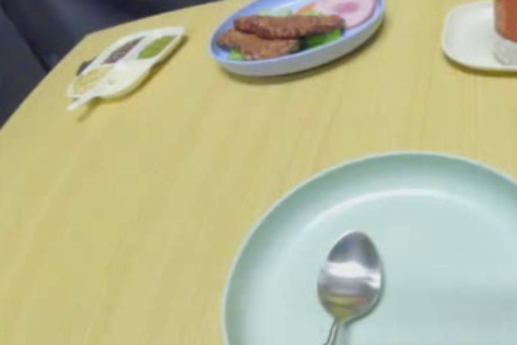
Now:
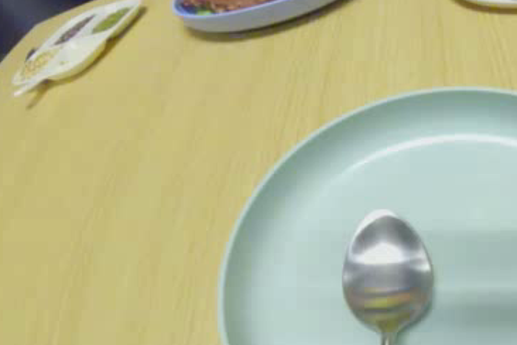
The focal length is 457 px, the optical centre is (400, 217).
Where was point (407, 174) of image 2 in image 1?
[378, 217]
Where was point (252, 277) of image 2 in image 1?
[248, 288]
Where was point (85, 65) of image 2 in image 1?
[131, 88]
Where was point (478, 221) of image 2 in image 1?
[420, 261]
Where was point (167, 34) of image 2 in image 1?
[203, 70]
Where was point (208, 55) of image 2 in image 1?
[236, 95]
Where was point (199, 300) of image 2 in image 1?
[210, 301]
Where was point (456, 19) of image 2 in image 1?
[445, 79]
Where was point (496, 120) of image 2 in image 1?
[451, 180]
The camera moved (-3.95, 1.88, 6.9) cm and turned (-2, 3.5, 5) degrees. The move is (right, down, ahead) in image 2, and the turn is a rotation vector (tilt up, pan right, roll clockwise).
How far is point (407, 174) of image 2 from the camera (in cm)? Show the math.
Same point in image 1: (378, 217)
Lens distortion: too large to triangulate
Depth by eye ≈ 23.5 cm
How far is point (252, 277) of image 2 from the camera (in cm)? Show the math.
Same point in image 1: (248, 288)
Lens distortion: too large to triangulate
Depth by eye ≈ 19.6 cm
